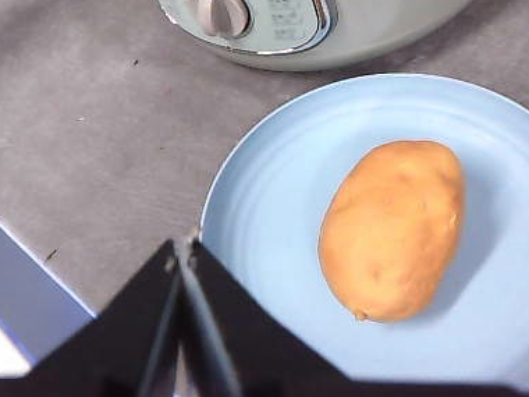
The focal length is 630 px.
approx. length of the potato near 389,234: 88 mm.
